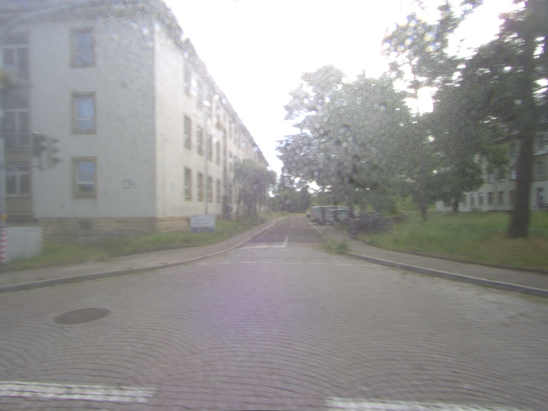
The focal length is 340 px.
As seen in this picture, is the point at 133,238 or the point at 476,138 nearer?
the point at 476,138

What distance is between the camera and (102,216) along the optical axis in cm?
1818

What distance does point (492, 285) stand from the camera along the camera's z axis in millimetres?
7169

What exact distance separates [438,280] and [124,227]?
1572cm

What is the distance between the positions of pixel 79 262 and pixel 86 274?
64.5 inches

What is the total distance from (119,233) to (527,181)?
19.0m

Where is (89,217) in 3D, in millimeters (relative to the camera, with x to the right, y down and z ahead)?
(-10244, 639, 18225)

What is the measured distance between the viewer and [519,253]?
1031cm

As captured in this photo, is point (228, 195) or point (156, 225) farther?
point (228, 195)

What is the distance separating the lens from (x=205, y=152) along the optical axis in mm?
27430

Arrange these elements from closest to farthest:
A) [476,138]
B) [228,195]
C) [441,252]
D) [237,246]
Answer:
[476,138], [441,252], [237,246], [228,195]

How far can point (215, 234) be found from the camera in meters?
17.1

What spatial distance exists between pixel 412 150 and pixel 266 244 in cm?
720

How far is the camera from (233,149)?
3934 cm

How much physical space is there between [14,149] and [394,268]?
2070 cm

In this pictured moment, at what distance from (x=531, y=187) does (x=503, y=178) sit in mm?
39595

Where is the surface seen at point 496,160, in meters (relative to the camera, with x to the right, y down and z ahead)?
(30.37, -5.96, 47.62)

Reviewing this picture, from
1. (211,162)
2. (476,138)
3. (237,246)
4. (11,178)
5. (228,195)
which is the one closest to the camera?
(476,138)

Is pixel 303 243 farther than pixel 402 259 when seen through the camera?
Yes

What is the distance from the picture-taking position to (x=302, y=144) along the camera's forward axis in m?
26.3

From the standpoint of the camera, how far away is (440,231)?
14.0 m

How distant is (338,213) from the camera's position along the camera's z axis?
1285 inches

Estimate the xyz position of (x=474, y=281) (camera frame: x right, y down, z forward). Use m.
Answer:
(4.38, 1.61, 7.57)
